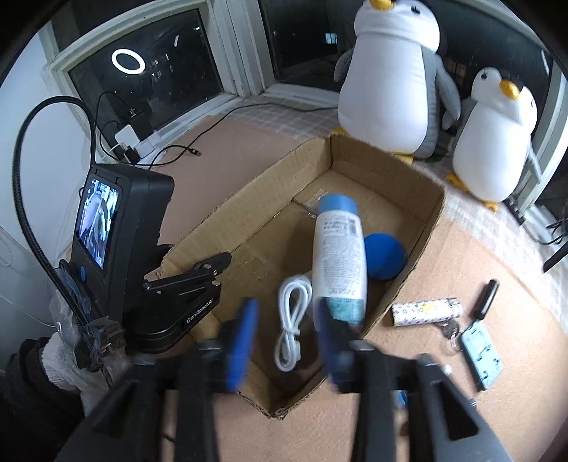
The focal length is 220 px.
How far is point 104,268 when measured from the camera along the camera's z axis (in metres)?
0.080

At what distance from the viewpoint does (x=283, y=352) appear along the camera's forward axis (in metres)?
0.166

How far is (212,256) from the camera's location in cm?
21.0

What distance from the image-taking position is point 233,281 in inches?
8.90

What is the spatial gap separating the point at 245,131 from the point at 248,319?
1.339ft

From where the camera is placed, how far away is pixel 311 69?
40.3cm

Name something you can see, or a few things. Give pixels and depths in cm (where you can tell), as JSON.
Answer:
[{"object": "open cardboard box", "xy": [419, 245]}, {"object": "blue cap", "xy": [386, 256], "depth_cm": 19.7}]

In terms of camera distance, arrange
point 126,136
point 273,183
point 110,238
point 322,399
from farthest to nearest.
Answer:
point 126,136 → point 273,183 → point 322,399 → point 110,238

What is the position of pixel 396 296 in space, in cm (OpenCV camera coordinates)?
(7.7, 3.3, 13.6)

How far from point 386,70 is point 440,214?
20.7 centimetres

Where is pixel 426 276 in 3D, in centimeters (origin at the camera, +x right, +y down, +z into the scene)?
(15.3, 3.1, 20.1)

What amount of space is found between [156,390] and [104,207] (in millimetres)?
92

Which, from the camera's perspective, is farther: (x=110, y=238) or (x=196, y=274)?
(x=196, y=274)

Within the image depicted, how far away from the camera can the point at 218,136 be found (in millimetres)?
408

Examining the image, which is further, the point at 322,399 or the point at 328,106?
the point at 328,106

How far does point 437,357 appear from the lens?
0.514 ft

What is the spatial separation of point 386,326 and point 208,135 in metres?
0.476

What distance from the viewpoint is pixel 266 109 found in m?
0.452
